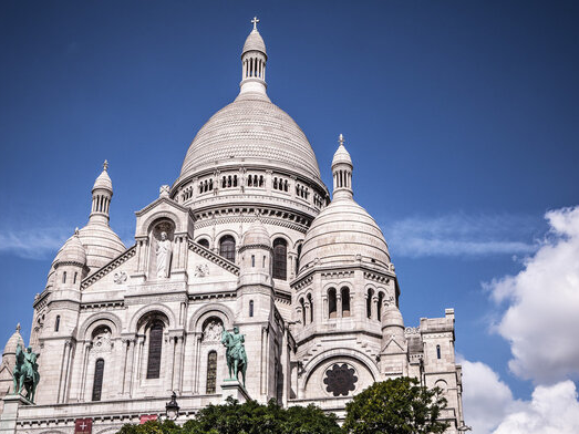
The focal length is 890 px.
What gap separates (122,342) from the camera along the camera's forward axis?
56.4m

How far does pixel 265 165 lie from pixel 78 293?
81.8 feet

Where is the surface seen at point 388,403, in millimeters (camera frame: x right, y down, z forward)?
(4970, 9410, 44904)

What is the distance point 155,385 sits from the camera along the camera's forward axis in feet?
181

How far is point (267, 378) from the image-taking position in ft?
175

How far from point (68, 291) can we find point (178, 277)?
744 cm

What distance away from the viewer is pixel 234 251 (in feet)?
243

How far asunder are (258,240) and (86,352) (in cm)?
1324

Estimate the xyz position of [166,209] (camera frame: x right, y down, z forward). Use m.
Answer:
(-8.36, -0.49, 60.49)

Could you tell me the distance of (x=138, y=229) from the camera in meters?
60.1

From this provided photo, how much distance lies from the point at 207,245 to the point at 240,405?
31.6 metres

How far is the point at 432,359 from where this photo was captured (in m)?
60.3

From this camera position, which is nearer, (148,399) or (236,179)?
(148,399)

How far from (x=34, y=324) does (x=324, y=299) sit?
80.0 feet

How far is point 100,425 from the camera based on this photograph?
49723mm

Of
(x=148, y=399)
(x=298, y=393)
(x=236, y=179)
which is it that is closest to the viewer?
(x=148, y=399)

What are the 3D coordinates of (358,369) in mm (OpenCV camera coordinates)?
(4841, 10737, 62778)

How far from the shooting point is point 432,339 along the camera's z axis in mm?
60774

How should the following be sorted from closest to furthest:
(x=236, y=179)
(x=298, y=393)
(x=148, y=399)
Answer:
(x=148, y=399) → (x=298, y=393) → (x=236, y=179)

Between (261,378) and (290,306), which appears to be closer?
(261,378)

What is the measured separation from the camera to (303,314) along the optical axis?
6676 cm

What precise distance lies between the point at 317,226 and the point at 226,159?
13155 millimetres

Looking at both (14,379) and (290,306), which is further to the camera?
(290,306)
